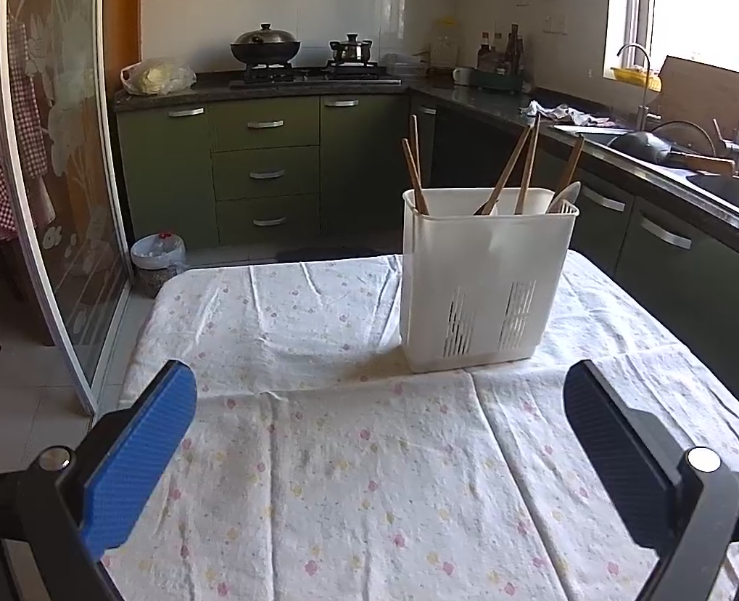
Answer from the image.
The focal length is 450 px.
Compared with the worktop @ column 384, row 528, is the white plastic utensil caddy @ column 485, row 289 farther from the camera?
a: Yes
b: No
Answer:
a
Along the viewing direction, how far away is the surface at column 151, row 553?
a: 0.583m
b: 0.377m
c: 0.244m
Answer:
c
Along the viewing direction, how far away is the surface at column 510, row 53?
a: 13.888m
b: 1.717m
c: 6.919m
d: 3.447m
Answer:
b
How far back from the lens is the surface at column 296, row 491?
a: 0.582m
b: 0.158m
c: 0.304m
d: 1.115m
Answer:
c
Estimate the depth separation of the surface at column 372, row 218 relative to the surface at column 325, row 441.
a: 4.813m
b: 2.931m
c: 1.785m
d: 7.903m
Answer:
c
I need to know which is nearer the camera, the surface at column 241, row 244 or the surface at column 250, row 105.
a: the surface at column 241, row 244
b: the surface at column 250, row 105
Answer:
b
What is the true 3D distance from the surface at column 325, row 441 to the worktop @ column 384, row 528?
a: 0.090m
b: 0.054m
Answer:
a
